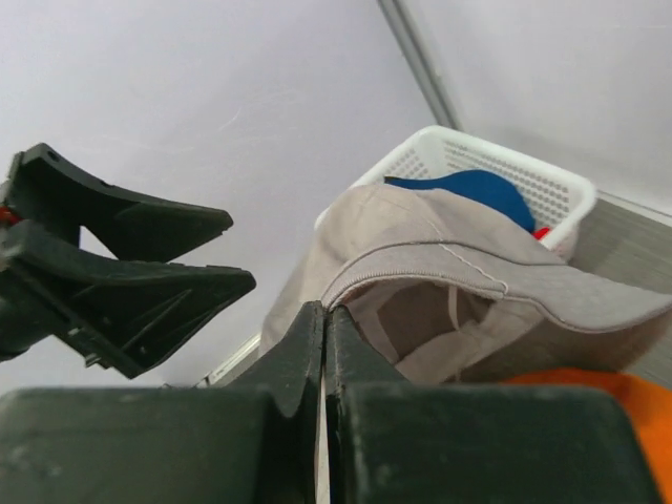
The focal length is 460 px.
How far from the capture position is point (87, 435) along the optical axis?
3.2cm

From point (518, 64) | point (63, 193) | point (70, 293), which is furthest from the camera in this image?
point (518, 64)

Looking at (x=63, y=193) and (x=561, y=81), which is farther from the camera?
(x=561, y=81)

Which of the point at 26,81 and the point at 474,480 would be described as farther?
the point at 26,81

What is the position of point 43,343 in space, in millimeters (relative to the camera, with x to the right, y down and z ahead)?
(-482, 152, 737)

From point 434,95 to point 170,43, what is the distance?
441mm

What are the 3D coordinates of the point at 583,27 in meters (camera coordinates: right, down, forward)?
(0.255, -0.232, 0.469)

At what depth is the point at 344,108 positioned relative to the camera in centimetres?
77.1

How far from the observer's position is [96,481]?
30mm

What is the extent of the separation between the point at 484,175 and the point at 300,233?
34.4 centimetres

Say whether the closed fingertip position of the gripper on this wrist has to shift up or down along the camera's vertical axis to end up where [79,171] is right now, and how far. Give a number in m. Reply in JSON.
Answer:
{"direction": "up", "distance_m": 0.068}

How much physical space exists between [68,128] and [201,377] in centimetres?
50.4

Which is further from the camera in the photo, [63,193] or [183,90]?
[183,90]

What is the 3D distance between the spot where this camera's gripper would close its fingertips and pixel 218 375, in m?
0.744

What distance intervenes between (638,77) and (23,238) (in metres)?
0.540

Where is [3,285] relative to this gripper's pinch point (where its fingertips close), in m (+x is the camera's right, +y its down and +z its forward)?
(-0.144, -0.005, 0.050)

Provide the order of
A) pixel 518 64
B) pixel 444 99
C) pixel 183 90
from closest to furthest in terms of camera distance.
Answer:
pixel 518 64
pixel 183 90
pixel 444 99

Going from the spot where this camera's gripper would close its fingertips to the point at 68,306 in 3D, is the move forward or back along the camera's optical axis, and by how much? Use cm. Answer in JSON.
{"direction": "forward", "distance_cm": 6.1}

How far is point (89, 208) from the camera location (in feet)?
0.883

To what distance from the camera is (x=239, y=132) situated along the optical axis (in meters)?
0.718

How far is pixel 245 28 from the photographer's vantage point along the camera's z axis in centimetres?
65.6

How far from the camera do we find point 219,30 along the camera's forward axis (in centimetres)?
64.5

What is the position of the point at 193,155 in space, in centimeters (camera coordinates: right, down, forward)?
(-22.1, -14.9, 70.6)

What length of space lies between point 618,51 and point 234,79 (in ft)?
1.620

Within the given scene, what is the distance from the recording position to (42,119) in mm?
604

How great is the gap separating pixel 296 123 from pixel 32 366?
1.969 feet

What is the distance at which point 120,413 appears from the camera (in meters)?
0.033
